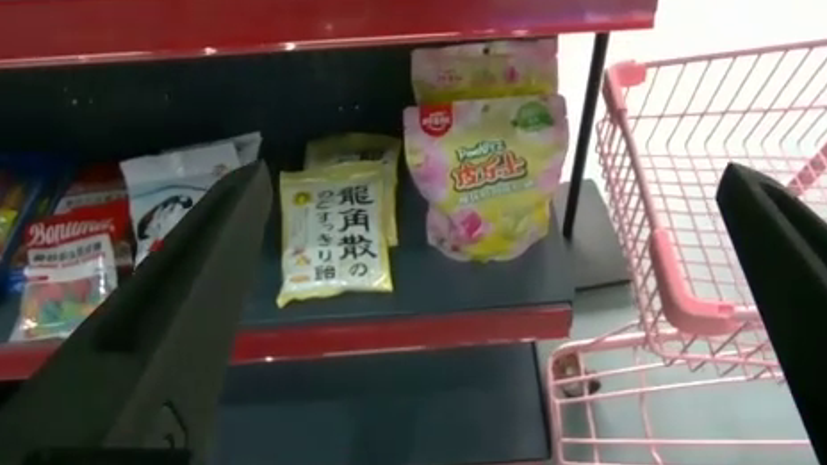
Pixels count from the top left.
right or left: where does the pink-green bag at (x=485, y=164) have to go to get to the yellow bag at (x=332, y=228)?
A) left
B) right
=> A
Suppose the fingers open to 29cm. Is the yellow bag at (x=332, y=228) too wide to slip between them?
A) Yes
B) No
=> B
